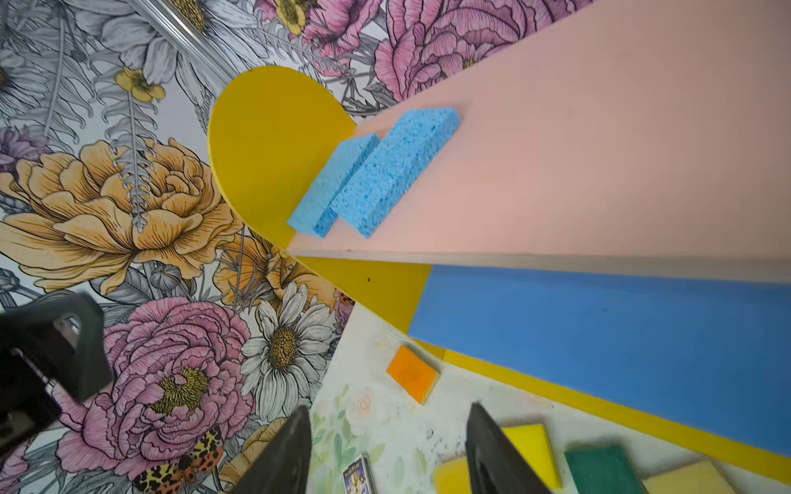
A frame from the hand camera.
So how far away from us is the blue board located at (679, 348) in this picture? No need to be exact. The z-distance from the camera to the blue board located at (679, 348) is 0.28 m.
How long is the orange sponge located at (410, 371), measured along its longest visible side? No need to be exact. Tip to tip, the orange sponge located at (410, 371) measures about 0.11 m.
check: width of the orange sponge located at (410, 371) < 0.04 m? Nope
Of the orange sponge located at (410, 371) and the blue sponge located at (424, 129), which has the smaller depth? Weighing the orange sponge located at (410, 371) against the blue sponge located at (424, 129) for camera distance, the nearer is the blue sponge.
